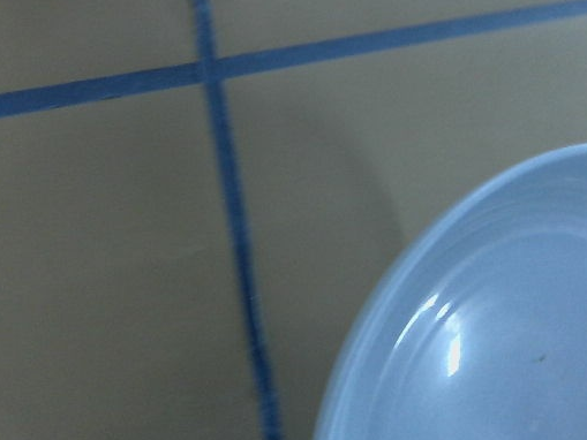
The surface at <502, 122> to the surface at <156, 145>, how far, in inches? Number only.

7.8

Calculate the distance from the surface at <262, 127> to the surface at <167, 289>. Give it in inches. Number only.

3.6

the depth at the surface at <505, 270>, in inches? Number only.

8.8

Tell me the distance from the camera to the surface at <536, 86>. Give it in inches. Number only.

12.8

In this picture, how far from the camera is the surface at <167, 289>, in inches? Number only.

10.0

Could you work out the distance between the surface at <64, 311> and the surface at <536, 86>, in inches? Number only.

11.4

From the camera's point of view, which is nearer: the surface at <502, 122> or the surface at <262, 127>?

surface at <262, 127>

